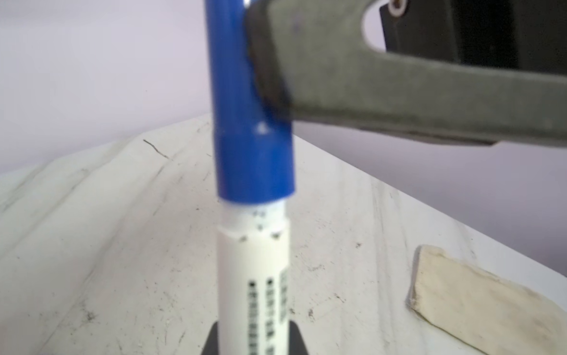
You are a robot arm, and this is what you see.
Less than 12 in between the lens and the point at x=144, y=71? no
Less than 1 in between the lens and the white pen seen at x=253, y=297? no
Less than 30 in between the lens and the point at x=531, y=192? yes
